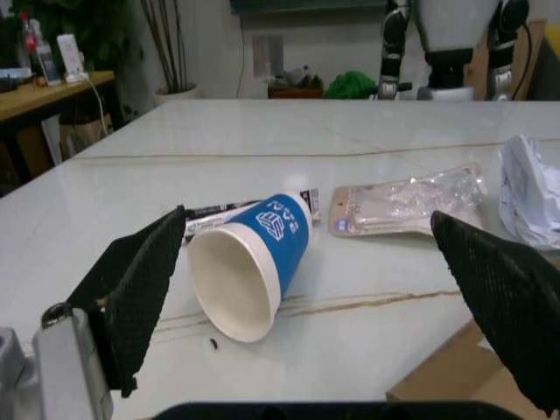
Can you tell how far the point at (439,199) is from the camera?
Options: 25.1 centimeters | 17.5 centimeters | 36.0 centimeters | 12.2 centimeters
36.0 centimeters

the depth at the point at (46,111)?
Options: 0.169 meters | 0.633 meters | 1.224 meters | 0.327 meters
1.224 meters

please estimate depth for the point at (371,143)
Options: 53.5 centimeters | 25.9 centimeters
53.5 centimeters

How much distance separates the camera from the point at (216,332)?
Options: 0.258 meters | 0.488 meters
0.258 meters

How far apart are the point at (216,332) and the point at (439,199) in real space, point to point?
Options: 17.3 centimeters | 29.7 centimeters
29.7 centimeters

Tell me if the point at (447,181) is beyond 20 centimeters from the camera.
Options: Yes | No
Yes

